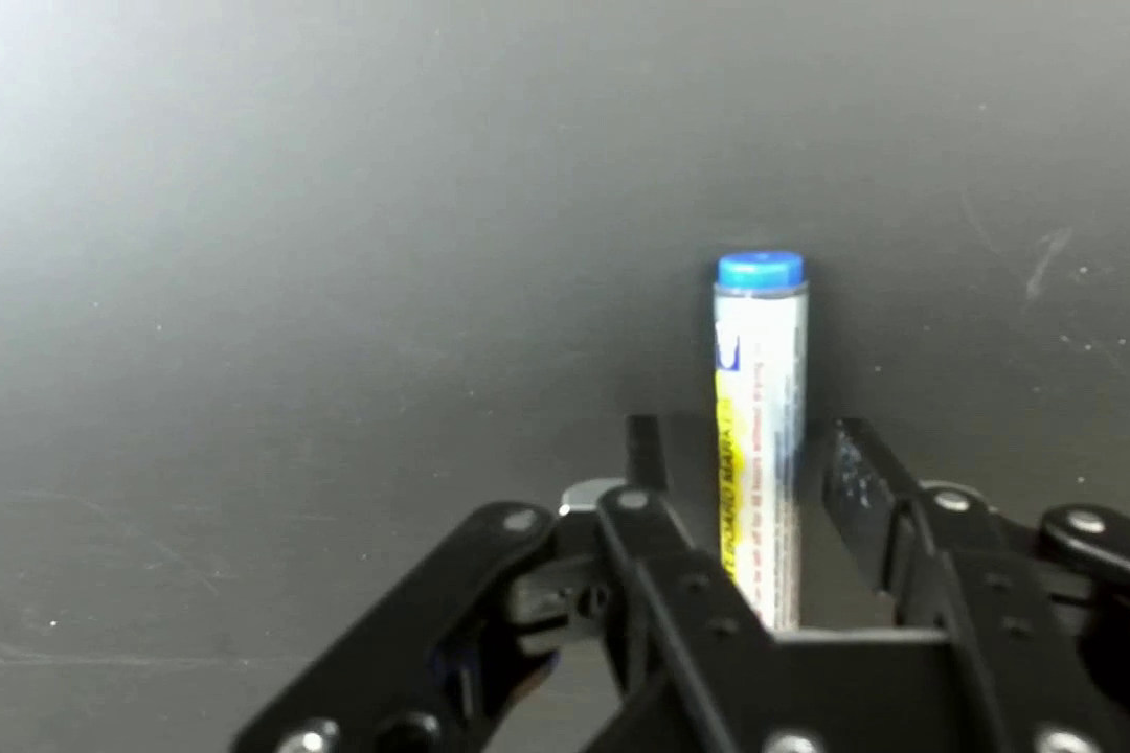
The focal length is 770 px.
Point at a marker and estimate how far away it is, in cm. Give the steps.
Location: (761, 367)
Edge pixels: (718, 441), (800, 441)
Size in pixels = 800 - 718 = 82 px
Physical size: about 1.8 cm
Distance from the camera = focal length * physical size / size in pixels = 770 * 1.8 / 82 = 16.9 cm
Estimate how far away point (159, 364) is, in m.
0.181
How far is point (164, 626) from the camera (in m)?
0.204
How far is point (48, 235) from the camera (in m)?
0.173
